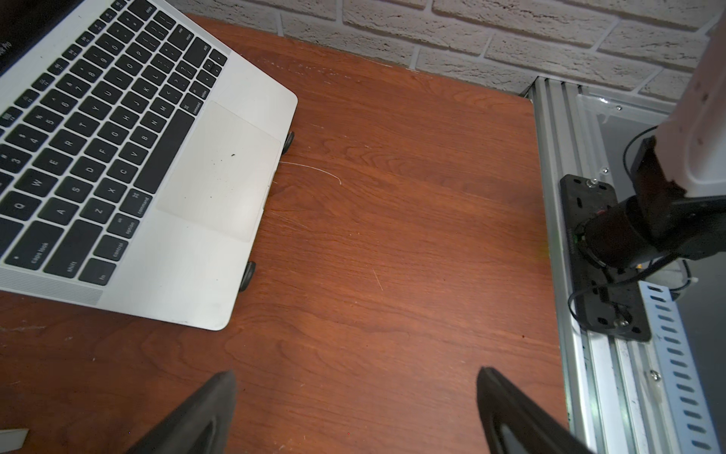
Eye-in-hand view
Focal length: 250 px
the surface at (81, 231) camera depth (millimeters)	190
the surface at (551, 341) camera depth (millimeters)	275
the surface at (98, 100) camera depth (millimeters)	216
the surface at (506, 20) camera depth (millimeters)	403
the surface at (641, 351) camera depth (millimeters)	280
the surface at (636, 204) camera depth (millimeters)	268
